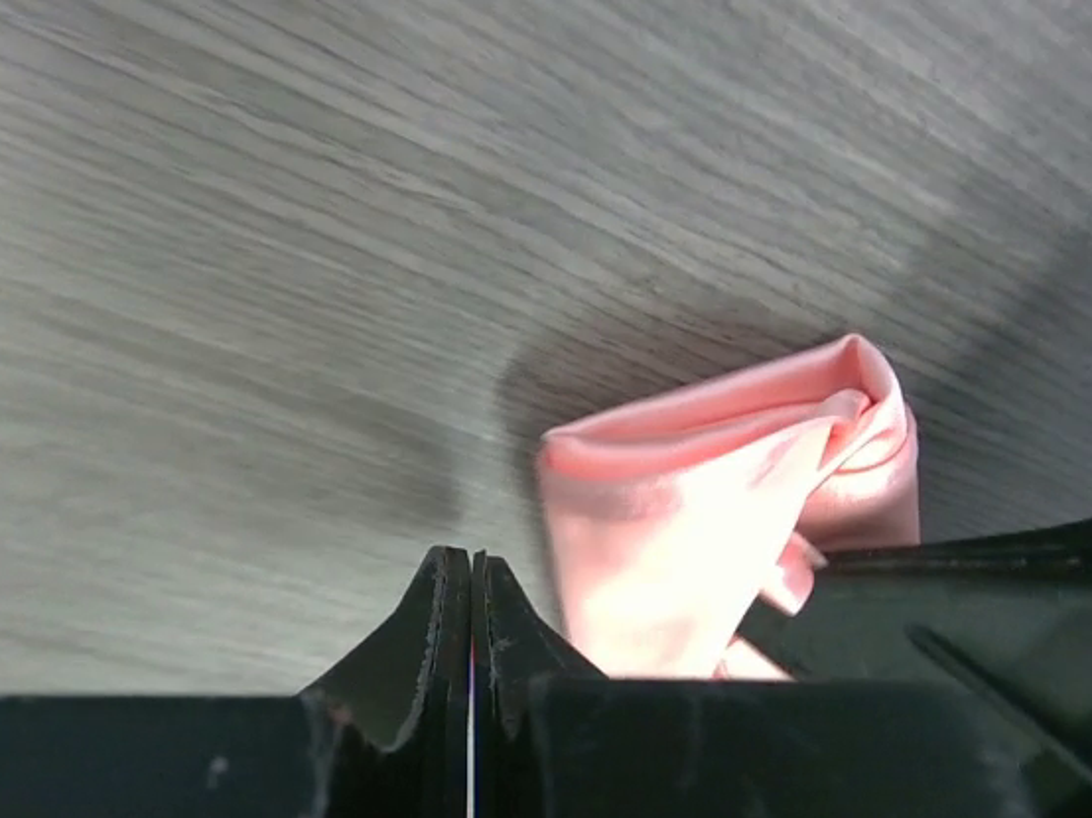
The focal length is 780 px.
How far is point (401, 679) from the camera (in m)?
0.085
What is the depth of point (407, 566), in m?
0.164
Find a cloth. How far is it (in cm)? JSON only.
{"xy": [694, 501], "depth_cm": 14.8}
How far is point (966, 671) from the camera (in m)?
0.145
